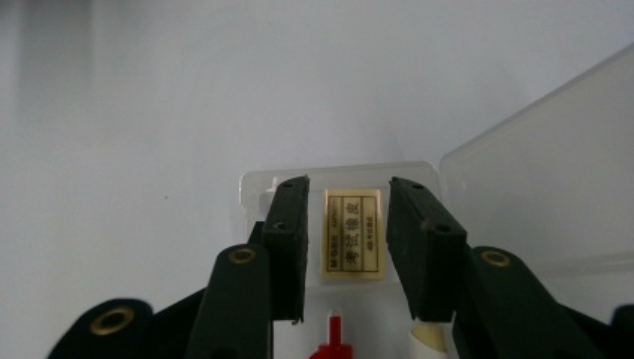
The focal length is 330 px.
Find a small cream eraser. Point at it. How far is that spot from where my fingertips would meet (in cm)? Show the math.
Where the fingertips would meet: pixel (342, 198), depth ~ 11.2 cm
Small cream eraser: pixel (353, 243), depth ~ 10.1 cm
Forward = object depth - fingertip depth = 10.1 - 11.2 = -1.1 cm
Right of the fingertips ~ 0.3 cm
Down from the fingertips ~ 1.3 cm
Straight-line distance = sqrt(forward**2 + right**2 + down**2) = sqrt((-1.1)**2 + 0.3**2 + 1.3**2) = 1.7 cm
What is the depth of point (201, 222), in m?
0.138
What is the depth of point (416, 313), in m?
0.076
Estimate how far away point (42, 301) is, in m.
0.130
